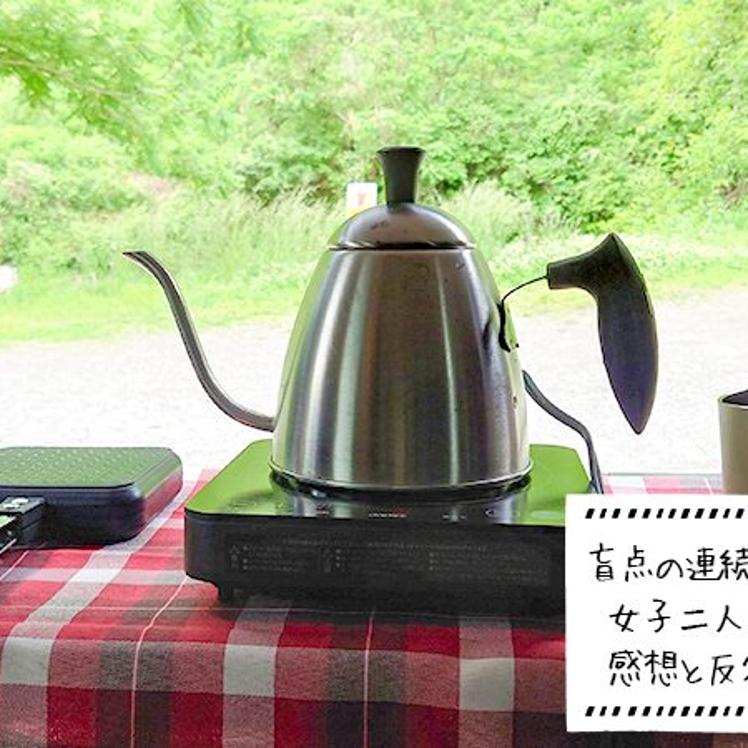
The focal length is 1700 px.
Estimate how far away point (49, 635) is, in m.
0.782
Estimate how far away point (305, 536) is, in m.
0.786
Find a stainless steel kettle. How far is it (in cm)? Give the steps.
Location: (419, 353)
Edges: (200, 378), (654, 328)
Apparent size = sqrt((654 - 200)^2 + (378 - 328)^2) = 457 px
True size: about 22.2 cm
Depth = focal length * true size / apparent size = 1700 * 22.2 / 457 = 82.6 cm
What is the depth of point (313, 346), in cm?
85.1
